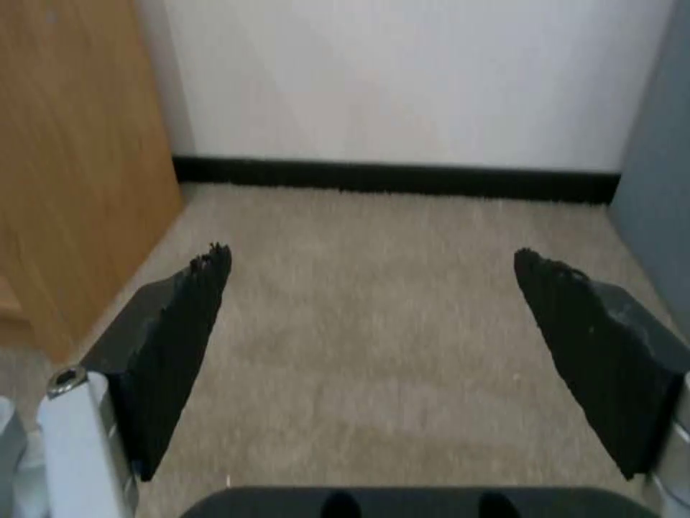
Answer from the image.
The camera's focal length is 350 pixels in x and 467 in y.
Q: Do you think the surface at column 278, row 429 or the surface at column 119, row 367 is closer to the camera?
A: The surface at column 119, row 367
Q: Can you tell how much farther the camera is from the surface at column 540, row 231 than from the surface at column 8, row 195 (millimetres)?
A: 240 mm
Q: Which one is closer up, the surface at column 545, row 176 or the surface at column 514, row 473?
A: The surface at column 514, row 473
